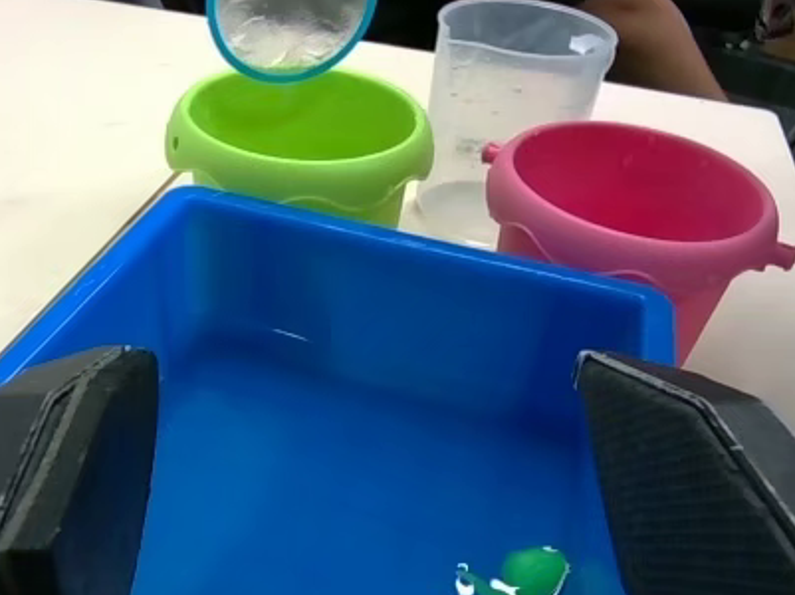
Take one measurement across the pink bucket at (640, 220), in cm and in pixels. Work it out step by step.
Actual span ~ 10.0 cm
Opposite edges: (511, 141), (733, 277)
Span in pixels = sqrt((733 - 511)**2 + (277 - 141)**2) = 260 px
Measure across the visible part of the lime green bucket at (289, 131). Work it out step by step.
Actual span ~ 10.6 cm
Opposite edges: (176, 107), (430, 162)
Span in pixels = sqrt((430 - 176)**2 + (162 - 107)**2) = 260 px
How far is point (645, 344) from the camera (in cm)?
25.4
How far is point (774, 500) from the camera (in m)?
0.06
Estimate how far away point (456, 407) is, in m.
0.30
